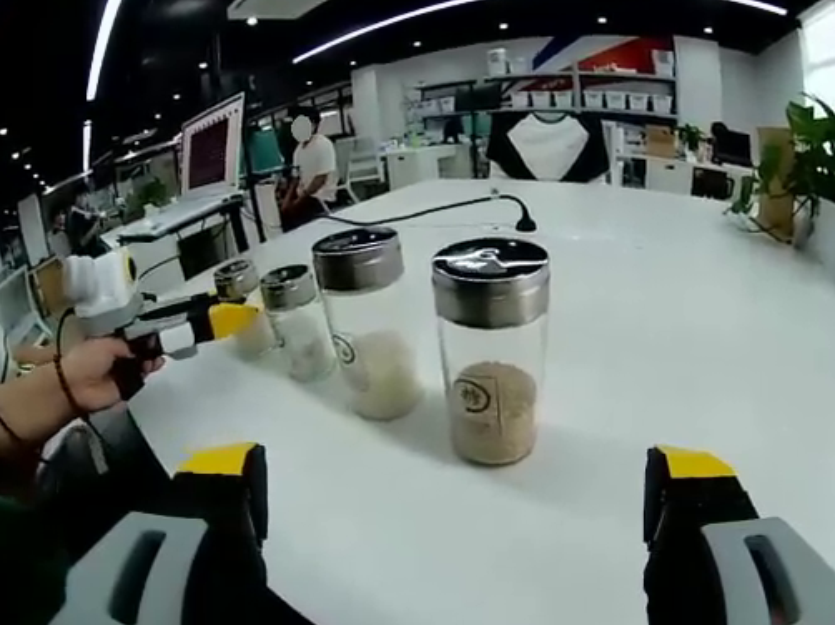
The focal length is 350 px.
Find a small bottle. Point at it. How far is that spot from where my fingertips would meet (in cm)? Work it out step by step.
Where the fingertips would meet: at (485, 436), depth ≈ 12.8 cm
Small bottle: at (489, 281), depth ≈ 14.0 cm
Ahead = object depth − fingertip depth = 14.0 − 12.8 = 1.2 cm
Right of the fingertips ≈ 0.2 cm
Down from the fingertips ≈ -6.0 cm
Distance = √(ahead² + right² + down²) = √(1.2² + 0.2² + (-6.0)²) = 6.1 cm
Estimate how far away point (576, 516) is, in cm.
15.0
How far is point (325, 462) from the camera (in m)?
0.193
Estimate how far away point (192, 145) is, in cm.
70.5
